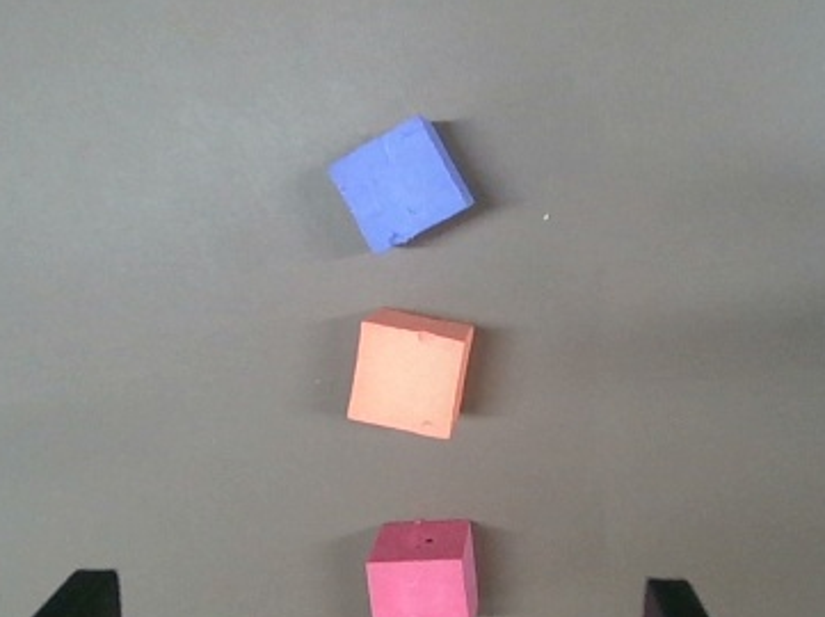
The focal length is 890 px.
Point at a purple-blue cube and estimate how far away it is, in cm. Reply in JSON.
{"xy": [398, 181], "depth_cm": 50.3}
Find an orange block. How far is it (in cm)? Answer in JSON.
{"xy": [414, 357], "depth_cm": 52.2}
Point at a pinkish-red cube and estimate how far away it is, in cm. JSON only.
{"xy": [419, 563], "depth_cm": 53.5}
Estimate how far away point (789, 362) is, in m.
0.55
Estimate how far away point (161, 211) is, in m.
0.58
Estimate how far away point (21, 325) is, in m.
0.60
